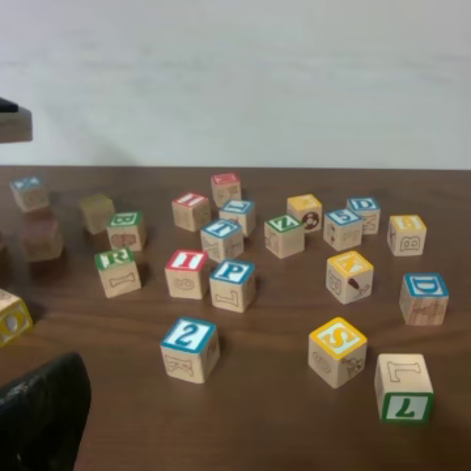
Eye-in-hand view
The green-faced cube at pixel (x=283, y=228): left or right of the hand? I'm going with left.
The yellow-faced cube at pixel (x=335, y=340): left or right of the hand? I'm going with right.
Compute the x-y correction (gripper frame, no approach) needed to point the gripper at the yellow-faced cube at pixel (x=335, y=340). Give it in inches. Go 0.9 inches to the right and 4.4 inches down.
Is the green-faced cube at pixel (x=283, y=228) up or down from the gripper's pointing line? In gripper coordinates, the vertical direction toward the green-faced cube at pixel (x=283, y=228) is down.
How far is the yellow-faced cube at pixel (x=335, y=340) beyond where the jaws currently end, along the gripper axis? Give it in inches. Roughly 6.2 inches ahead of the tips.
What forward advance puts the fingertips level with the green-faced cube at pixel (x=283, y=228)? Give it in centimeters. Something like 30.6 centimeters.
